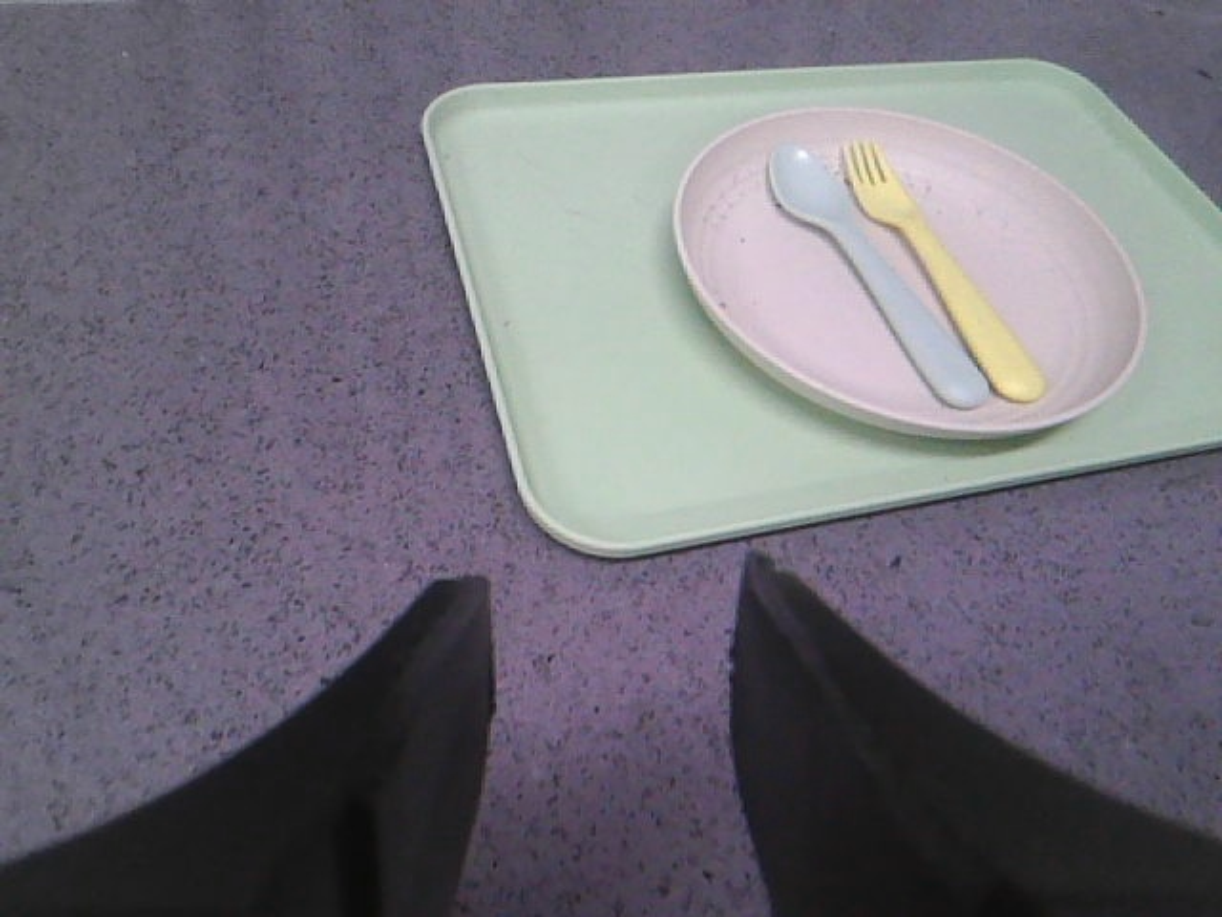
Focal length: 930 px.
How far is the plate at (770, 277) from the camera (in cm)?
37.1
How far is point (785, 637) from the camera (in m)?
0.098
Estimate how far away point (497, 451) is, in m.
0.339
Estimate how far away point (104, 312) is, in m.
0.357
